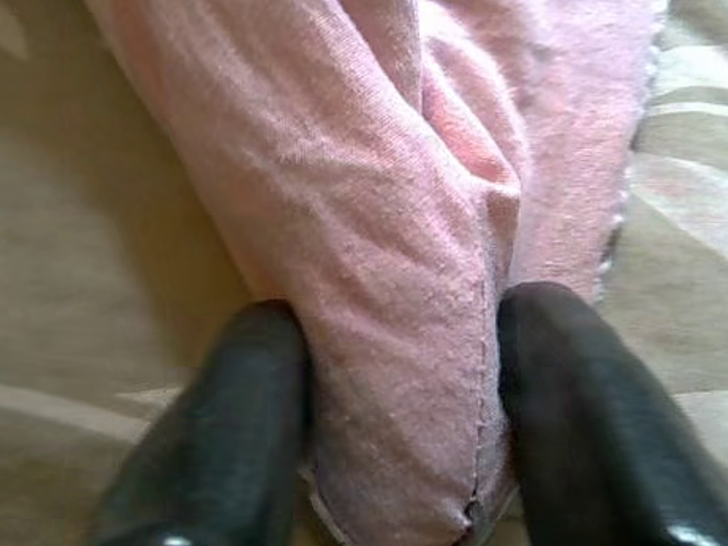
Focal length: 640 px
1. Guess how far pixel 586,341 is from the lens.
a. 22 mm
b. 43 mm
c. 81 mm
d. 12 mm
c. 81 mm
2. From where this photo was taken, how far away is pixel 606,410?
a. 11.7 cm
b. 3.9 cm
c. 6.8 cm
c. 6.8 cm
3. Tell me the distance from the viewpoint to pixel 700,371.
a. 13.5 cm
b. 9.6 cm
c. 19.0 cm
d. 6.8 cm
b. 9.6 cm
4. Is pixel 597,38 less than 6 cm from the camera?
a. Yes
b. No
b. No
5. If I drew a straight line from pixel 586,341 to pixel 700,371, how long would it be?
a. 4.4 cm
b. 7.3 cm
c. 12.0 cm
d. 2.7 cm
d. 2.7 cm
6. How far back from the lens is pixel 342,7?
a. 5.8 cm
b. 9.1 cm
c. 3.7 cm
b. 9.1 cm
